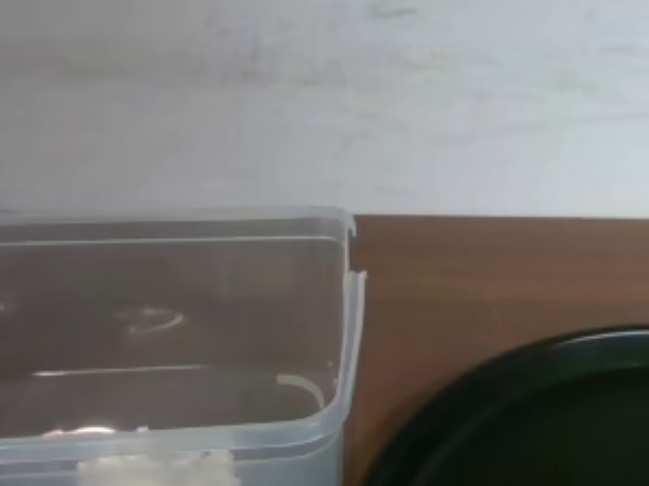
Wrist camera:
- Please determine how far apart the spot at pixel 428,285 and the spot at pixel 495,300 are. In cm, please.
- About 5.3 centimeters.
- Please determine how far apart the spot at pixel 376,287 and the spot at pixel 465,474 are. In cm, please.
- About 20.7 centimeters.
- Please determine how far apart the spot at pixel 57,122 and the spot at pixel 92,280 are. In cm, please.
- About 28.7 centimeters.
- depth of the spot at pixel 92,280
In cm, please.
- About 40.6 centimeters.
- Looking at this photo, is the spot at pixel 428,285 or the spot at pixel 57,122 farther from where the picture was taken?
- The spot at pixel 57,122.
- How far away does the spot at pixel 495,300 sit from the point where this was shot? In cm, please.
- About 49.0 centimeters.
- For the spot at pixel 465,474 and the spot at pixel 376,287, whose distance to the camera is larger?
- The spot at pixel 376,287.
